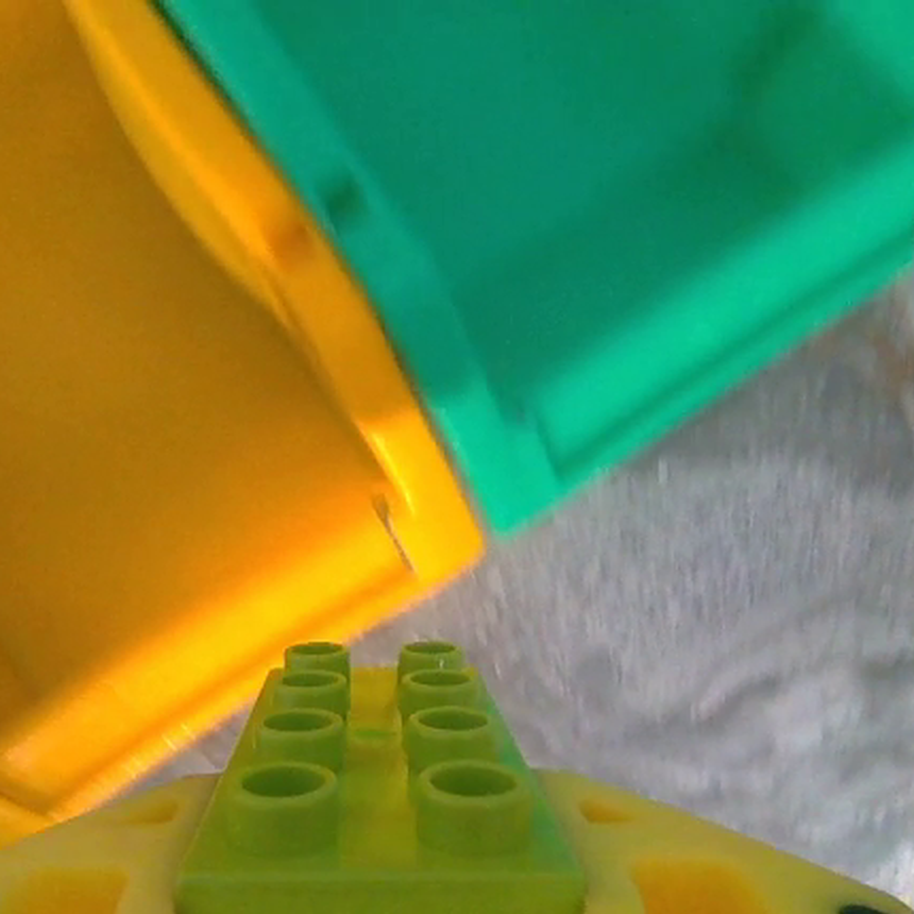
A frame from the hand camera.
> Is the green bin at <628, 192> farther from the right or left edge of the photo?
left
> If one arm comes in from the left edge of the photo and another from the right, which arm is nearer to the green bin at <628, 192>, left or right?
right
